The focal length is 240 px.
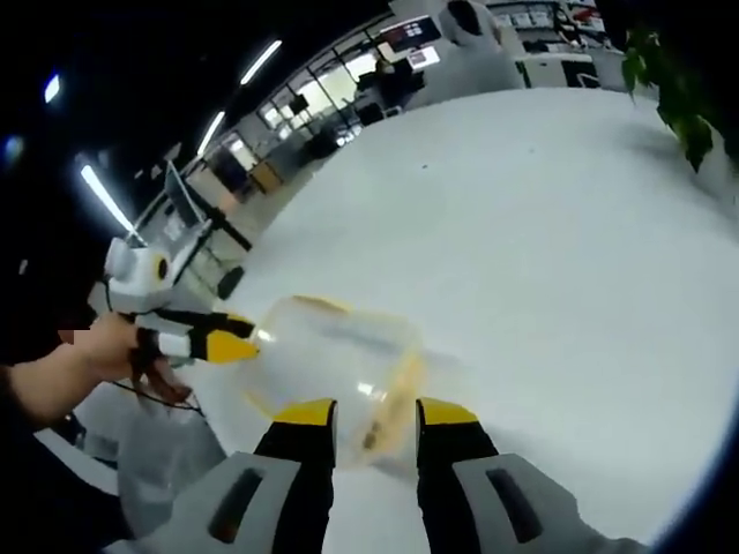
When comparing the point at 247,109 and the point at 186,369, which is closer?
the point at 186,369

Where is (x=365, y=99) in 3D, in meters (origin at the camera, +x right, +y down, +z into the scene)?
(-0.125, -2.975, 3.122)

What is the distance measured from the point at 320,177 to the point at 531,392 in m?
0.825

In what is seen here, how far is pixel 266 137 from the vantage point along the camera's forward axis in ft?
14.110

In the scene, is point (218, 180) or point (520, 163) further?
point (218, 180)

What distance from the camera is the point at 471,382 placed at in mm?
176

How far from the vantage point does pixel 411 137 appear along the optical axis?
1.937 ft

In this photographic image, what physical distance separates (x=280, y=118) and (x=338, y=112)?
4.323 feet

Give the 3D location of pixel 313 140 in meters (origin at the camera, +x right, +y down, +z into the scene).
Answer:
(-1.230, -2.970, 4.307)

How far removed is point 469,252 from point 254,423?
34.3cm

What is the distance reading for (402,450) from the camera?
0.167m

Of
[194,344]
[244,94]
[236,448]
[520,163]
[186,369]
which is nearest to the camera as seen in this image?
[194,344]

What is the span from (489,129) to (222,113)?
5915mm

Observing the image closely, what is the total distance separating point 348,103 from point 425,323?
575.9 centimetres

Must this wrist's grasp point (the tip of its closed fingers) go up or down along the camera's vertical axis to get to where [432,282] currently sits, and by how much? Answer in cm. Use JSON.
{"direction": "up", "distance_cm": 5.7}

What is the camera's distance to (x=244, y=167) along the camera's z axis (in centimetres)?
444.7

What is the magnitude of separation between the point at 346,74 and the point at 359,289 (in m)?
5.933

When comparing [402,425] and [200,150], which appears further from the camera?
[200,150]

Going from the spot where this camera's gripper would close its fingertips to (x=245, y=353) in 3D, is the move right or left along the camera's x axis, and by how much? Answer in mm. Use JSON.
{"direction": "left", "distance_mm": 125}

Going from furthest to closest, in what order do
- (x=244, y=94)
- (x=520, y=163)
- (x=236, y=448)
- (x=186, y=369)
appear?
(x=244, y=94) > (x=186, y=369) > (x=520, y=163) > (x=236, y=448)

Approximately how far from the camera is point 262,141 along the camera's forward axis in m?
4.307

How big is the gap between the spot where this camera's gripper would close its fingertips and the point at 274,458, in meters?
0.085

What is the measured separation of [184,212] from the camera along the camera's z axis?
644 millimetres

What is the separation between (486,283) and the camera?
0.223 metres

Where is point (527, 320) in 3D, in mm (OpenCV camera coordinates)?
(133, 31, 180)

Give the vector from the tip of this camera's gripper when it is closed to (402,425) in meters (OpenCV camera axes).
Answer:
(0.013, 0.063, 0.052)

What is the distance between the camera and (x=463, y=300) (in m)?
0.226
